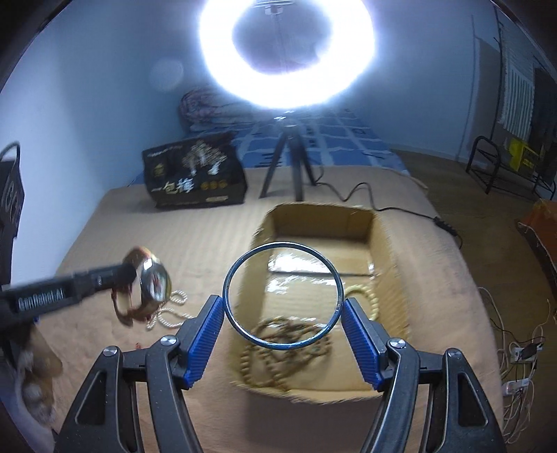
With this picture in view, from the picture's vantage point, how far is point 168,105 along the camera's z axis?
0.830 metres

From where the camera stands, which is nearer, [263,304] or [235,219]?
[263,304]

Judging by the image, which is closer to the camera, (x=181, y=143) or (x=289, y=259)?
(x=289, y=259)

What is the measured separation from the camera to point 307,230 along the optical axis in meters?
0.351

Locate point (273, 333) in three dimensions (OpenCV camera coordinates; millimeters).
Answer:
(-8, 108, 238)

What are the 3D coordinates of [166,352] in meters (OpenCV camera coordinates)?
(-0.044, 0.042, 0.067)

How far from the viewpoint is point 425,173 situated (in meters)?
1.209

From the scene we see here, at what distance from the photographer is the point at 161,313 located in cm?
27.5

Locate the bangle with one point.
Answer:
(228, 306)

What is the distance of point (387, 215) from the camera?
0.394 metres

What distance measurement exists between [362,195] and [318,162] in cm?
21.2

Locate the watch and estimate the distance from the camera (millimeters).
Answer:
(153, 281), 125 millimeters

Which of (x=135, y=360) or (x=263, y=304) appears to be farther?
(x=263, y=304)

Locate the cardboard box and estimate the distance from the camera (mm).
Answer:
(385, 244), 265 mm

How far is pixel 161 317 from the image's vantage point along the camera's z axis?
0.886 ft

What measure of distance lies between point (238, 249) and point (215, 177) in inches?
6.53

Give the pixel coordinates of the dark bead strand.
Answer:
(292, 334)

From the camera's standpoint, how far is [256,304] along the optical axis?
257mm

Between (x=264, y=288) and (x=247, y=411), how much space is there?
164 millimetres

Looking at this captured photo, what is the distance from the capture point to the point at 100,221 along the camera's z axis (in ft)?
1.525

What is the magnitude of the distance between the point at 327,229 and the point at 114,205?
0.624 m
